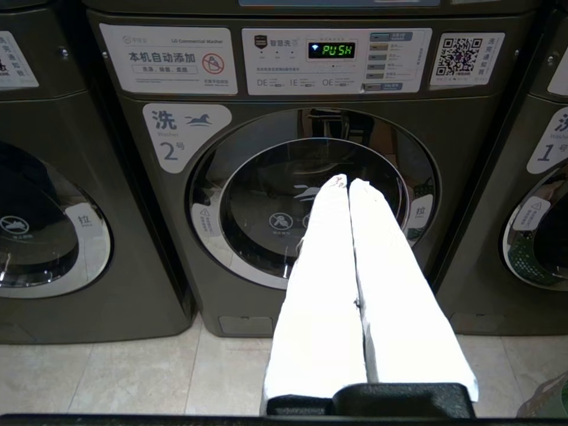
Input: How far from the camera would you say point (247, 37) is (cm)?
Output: 56 cm.
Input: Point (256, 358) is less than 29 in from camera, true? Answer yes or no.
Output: No.
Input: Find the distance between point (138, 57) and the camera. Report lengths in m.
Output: 0.60 m.
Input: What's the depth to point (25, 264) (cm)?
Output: 98 cm.
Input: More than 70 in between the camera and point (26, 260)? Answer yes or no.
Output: No.
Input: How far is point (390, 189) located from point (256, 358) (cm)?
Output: 73 cm.
